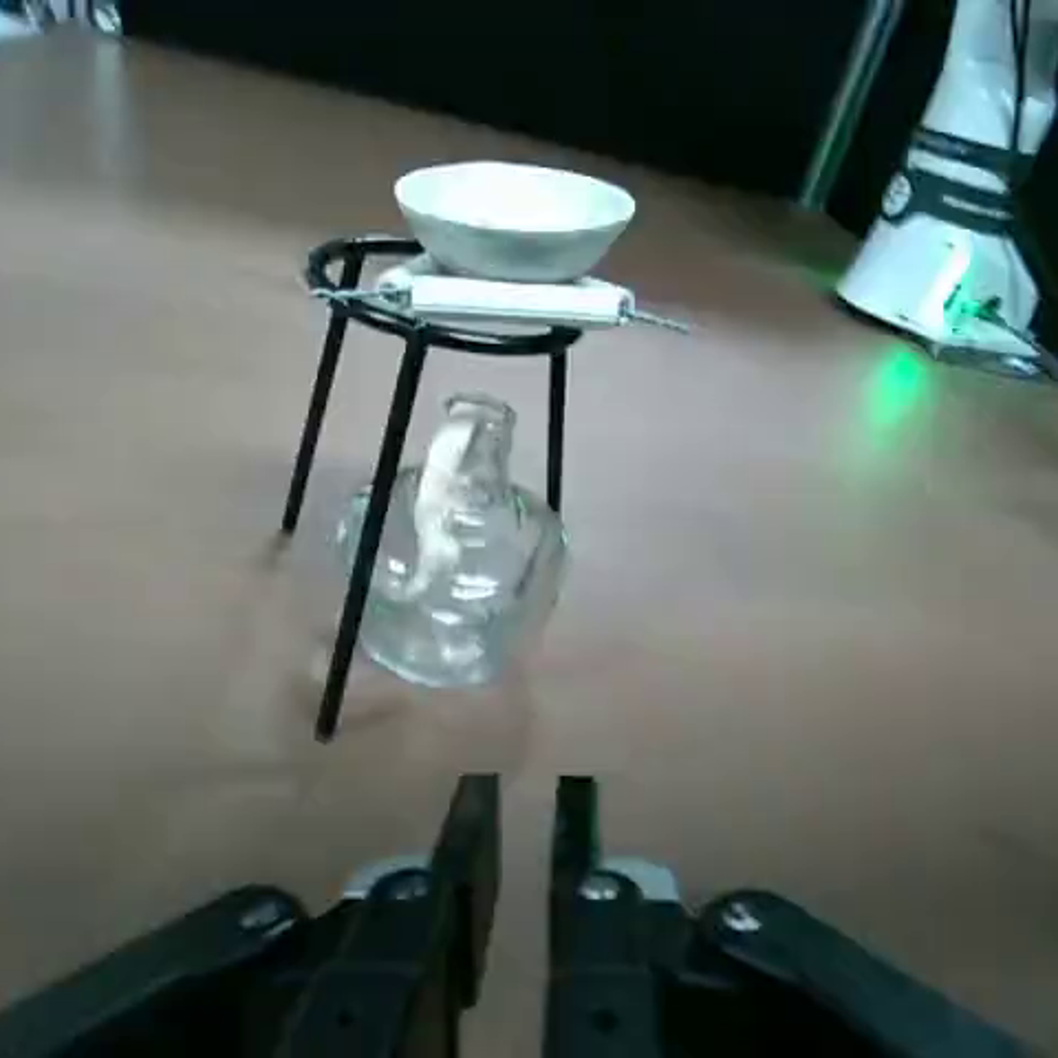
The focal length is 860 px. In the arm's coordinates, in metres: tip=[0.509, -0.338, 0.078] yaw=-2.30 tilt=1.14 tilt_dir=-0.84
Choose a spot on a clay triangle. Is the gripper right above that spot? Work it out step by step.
Clay triangle: at (510, 303)
Spot straight below the gripper: (465, 1035)
Offset right in the image ≈ -0.024 m, ignoring height (the point only appears right of the landing spot because of the viewpoint)
Offset up in the image ≈ 0.119 m
Image right, in the arm's axes = (cos(yaw), sin(yaw)) = (cos(-2.30), sin(-2.30)) = (-0.666, -0.746)
Image up, in the arm's axes = (-sin(yaw), cos(yaw)) = (0.746, -0.666)
Move = offset right · image right + offset up · image up = -0.024 · (-0.666, -0.746) + 0.119 · (0.746, -0.666) = (0.105, -0.061) m
Target = tip + move = (0.509, -0.338) + (0.105, -0.061) = (0.614, -0.399) m
Length of the move = √(0.105² + (-0.061)²) = 0.121 m
Lined up (within 0.02 m)? 0.121 ≥ 0.02, so no
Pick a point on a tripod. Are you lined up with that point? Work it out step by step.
Tripod: at (380, 494)
Spot straight below the gripper: (465, 1035)
Offset right in the image ≈ -0.049 m
Offset up in the image ≈ 0.098 m
Image right, in the arm's axes = (cos(yaw), sin(yaw)) = (cos(-2.30), sin(-2.30)) = (-0.666, -0.746)
Image up, in the arm's axes = (-sin(yaw), cos(yaw)) = (0.746, -0.666)
Move = offset right · image right + offset up · image up = -0.049 · (-0.666, -0.746) + 0.098 · (0.746, -0.666) = (0.106, -0.029) m
Target = tip + move = (0.509, -0.338) + (0.106, -0.029) = (0.615, -0.367) m
Length of the move = √(0.106² + (-0.029)²) = 0.110 m
Lined up (within 0.02 m)? 0.110 ≥ 0.02, so no
